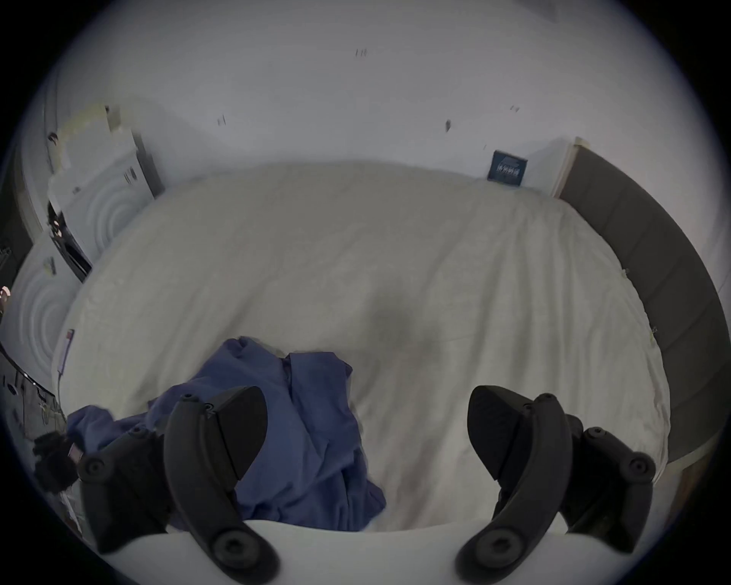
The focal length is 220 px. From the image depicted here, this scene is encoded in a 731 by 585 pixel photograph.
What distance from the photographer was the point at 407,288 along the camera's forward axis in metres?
0.328

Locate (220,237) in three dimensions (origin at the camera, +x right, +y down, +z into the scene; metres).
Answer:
(-0.344, -0.132, 0.428)

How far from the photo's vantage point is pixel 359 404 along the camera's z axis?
0.229 meters

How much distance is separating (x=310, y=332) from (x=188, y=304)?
25.0cm

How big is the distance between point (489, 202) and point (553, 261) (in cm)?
26.0

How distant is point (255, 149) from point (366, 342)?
1.010 metres

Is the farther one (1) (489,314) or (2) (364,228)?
(2) (364,228)

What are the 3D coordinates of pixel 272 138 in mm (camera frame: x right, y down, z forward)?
(-405, -675, 735)

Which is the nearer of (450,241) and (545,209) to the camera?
(450,241)

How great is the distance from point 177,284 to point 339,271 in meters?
0.346

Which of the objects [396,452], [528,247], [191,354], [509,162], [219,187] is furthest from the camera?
[509,162]

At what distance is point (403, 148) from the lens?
29.56 inches

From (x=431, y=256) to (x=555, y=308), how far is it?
25.9 cm

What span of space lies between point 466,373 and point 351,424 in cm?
15.4

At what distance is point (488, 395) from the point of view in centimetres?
8.1

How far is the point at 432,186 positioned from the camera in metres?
0.582

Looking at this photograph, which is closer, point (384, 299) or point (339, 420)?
point (339, 420)

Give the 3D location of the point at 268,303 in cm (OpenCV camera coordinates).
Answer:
(-14.8, 1.6, 31.2)

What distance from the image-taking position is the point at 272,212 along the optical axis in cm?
48.4

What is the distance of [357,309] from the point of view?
0.306 metres

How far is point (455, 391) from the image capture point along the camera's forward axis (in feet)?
0.765

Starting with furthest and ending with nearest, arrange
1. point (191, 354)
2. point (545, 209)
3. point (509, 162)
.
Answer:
point (509, 162), point (545, 209), point (191, 354)

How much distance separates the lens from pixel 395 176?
24.78 inches
